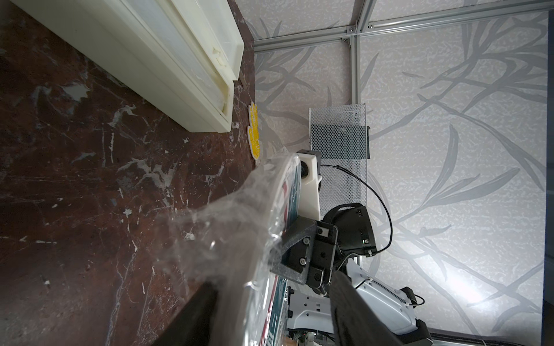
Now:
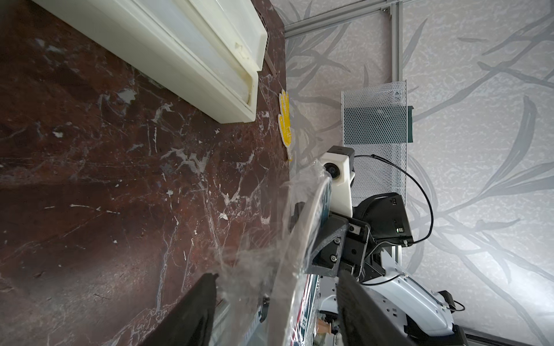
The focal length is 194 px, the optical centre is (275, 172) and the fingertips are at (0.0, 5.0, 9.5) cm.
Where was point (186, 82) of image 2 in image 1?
[157, 83]
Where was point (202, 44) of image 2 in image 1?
[178, 43]
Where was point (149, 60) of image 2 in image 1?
[111, 52]
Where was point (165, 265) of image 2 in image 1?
[118, 305]
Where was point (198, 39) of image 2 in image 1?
[174, 37]
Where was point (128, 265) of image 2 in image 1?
[64, 312]
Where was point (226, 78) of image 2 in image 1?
[203, 84]
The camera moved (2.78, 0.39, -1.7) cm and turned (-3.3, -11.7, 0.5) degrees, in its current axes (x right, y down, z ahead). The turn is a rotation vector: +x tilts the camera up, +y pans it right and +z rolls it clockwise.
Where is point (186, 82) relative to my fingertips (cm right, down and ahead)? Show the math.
Match in image 1: (157, 83)
Lens distortion: small
With the camera's turn undone = (157, 83) rotated by (3.3, 11.7, -0.5) degrees = (203, 79)
Shift in x = 203 − 186 = 17 px
Pixels from centre = 203 − 275 = -72 px
Depth = (focal length × move right − pixels from centre × move ahead) ÷ shift = (194 × 2.78 − (-72) × (-1.7)) ÷ 17 = (539.32 − 122.4) ÷ 17 = 416.92 ÷ 17 = 24.5 cm
Right of the camera ≈ -11.2 cm
Down from the camera ≈ -10.6 cm
Offset = (right, down, depth) − fingertips = (-11.2, -10.6, 24.5) − (0.0, 5.0, 9.5) = (-11.2, -15.6, 15.0) cm
Between the fingers? no
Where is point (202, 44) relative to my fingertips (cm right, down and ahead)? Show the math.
Match in image 1: (178, 43)
Lens distortion: small
With the camera's turn undone = (178, 43) rotated by (3.3, 11.7, -0.5) degrees = (220, 38)
Shift in x = 220 − 202 = 18 px
Pixels from centre = 220 − 275 = -55 px
Depth = (focal length × move right − pixels from centre × move ahead) ÷ shift = (194 × 2.78 − (-55) × (-1.7)) ÷ 18 = (539.32 − 93.5) ÷ 18 = 445.82 ÷ 18 = 24.8 cm
Right of the camera ≈ -9.4 cm
Down from the camera ≈ -15.3 cm
Offset = (right, down, depth) − fingertips = (-9.4, -15.3, 24.8) − (0.0, 5.0, 9.5) = (-9.4, -20.3, 15.3) cm
Between the fingers? no
